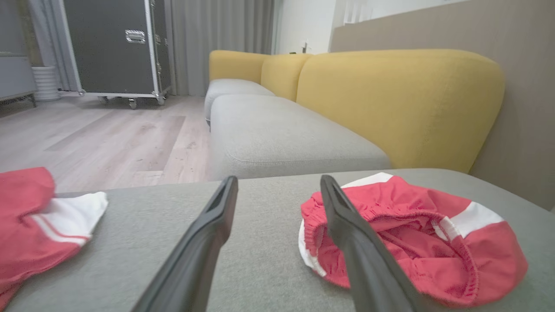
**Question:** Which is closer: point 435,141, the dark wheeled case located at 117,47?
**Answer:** point 435,141

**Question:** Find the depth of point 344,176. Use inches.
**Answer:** 17.1 in

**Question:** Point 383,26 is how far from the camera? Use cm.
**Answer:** 117.7 cm

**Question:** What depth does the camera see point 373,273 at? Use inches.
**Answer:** 2.4 in

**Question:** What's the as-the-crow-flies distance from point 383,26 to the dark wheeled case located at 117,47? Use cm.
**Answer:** 226.9 cm

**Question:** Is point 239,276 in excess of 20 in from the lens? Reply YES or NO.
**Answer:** NO

